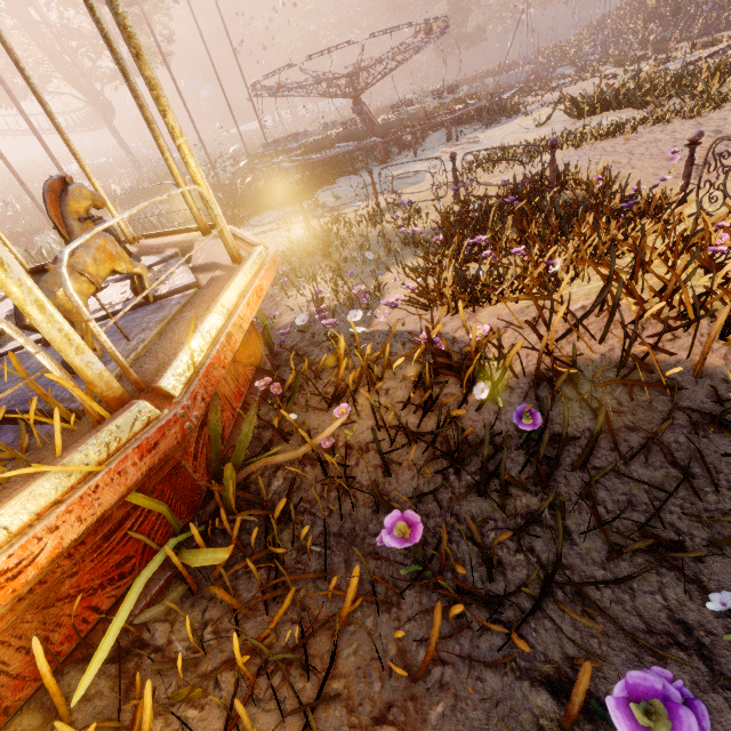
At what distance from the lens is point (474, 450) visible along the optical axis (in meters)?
2.03

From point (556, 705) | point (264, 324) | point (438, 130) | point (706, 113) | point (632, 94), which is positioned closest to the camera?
point (556, 705)

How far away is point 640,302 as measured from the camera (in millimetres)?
2422

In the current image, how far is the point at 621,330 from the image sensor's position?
7.39 ft

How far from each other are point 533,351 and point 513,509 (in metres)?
1.25

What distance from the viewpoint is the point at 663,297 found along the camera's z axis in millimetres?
2289

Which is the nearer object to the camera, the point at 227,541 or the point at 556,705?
the point at 556,705

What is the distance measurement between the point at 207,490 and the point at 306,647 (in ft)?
3.89

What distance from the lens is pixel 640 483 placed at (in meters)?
1.74

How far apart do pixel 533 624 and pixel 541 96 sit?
23079 mm

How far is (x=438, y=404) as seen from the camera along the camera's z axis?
8.02ft

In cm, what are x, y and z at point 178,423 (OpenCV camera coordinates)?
(-81, 25, 158)

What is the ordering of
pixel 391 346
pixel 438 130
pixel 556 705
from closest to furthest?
pixel 556 705
pixel 391 346
pixel 438 130

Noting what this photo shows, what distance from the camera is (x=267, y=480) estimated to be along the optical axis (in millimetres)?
2594

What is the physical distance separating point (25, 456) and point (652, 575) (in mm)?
2807

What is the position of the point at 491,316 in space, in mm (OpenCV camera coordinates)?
(1230, -473, 3562)

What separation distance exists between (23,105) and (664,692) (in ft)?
382

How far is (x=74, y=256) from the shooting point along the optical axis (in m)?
2.19

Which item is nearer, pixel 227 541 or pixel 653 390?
pixel 653 390

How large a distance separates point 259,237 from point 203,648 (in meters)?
9.98

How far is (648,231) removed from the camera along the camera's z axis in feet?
12.4

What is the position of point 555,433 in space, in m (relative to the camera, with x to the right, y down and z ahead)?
(1.09, 0.39, 2.10)

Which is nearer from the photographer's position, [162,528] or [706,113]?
[162,528]
